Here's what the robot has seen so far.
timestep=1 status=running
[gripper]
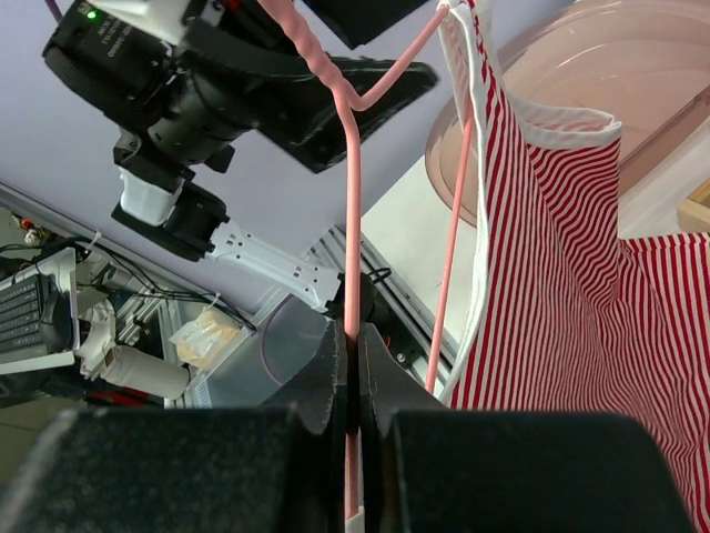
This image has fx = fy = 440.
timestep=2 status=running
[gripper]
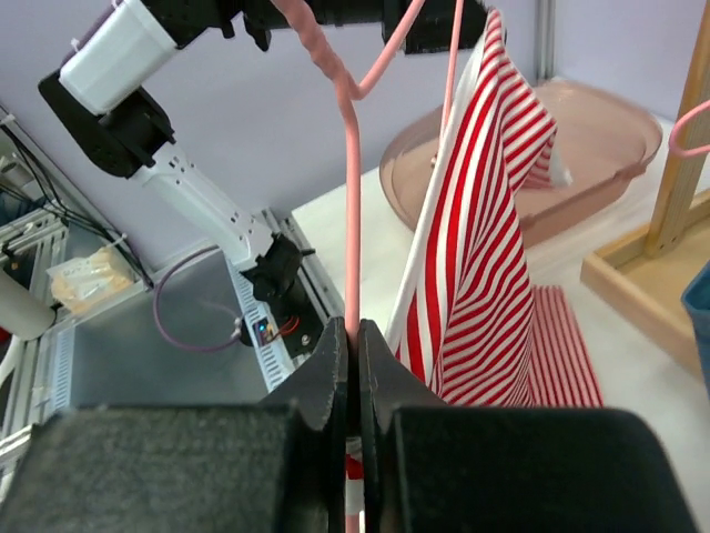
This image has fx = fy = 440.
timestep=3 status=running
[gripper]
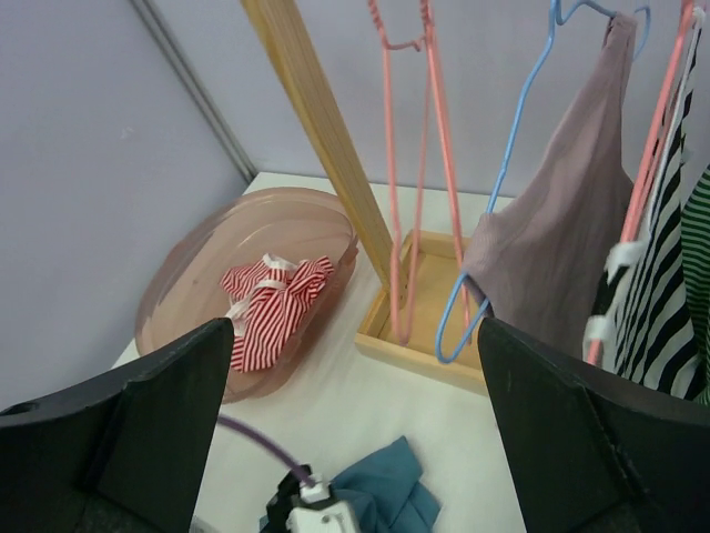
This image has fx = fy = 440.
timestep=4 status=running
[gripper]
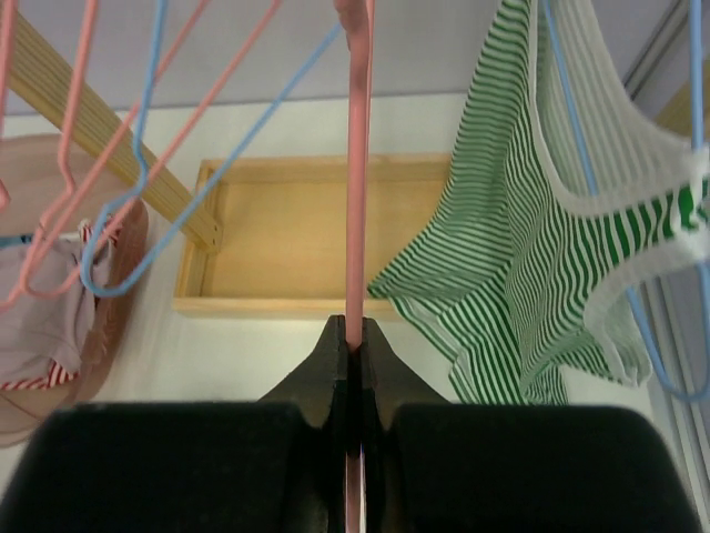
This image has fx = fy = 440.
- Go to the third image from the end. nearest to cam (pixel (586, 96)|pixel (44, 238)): pixel (586, 96)
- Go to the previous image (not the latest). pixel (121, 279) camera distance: 0.898 m
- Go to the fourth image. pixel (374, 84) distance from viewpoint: 0.719 m
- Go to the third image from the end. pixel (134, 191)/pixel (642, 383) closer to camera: pixel (642, 383)
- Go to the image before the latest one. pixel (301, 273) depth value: 0.735 m
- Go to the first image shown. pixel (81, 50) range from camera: 0.255 m
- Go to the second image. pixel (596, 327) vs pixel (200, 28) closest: pixel (200, 28)
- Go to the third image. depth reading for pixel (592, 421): 0.078 m
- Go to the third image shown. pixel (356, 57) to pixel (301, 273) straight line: 0.372 m
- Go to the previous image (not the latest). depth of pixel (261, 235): 0.921 m
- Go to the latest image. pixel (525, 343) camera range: 0.393 m
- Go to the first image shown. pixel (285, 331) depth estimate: 0.923 m
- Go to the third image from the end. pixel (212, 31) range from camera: 0.720 m
